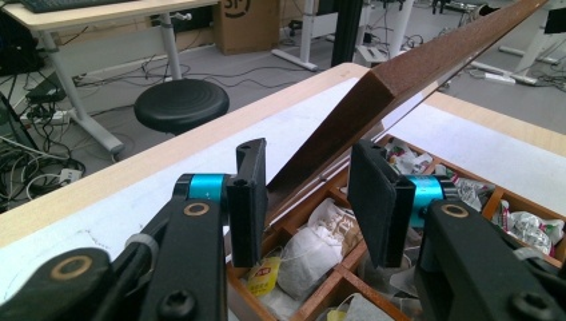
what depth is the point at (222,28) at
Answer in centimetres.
Looks like 233.5cm.

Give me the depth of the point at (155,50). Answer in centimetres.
About 168.6cm.

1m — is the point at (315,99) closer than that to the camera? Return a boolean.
True

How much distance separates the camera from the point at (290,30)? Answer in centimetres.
That's 300.6cm.

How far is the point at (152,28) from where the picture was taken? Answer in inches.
It's about 63.5in away.

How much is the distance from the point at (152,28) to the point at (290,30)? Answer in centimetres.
Just about 172.2cm.

